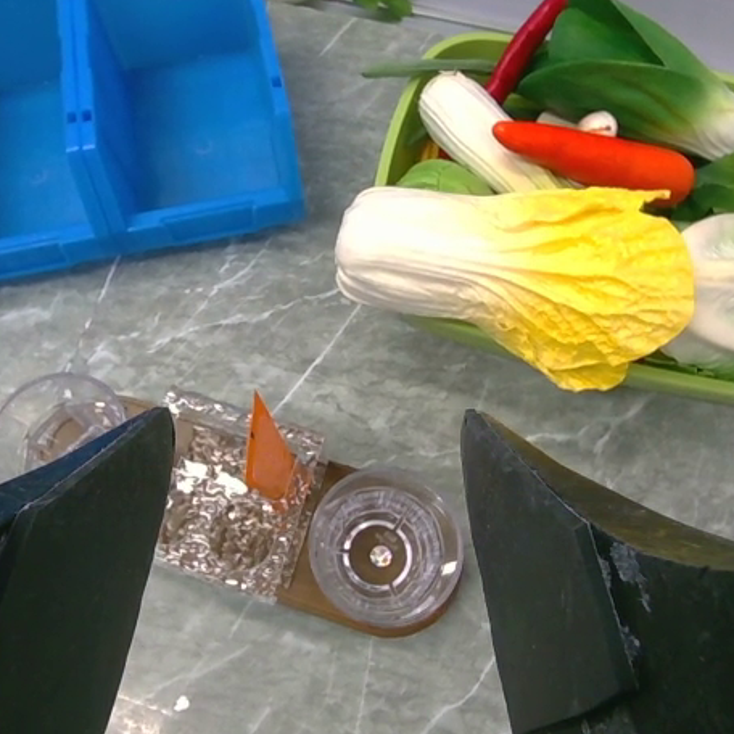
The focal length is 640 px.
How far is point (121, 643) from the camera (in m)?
0.115
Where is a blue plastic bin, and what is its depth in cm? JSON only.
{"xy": [182, 98], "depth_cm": 60.5}
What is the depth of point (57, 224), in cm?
54.8
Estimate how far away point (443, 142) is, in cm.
49.3
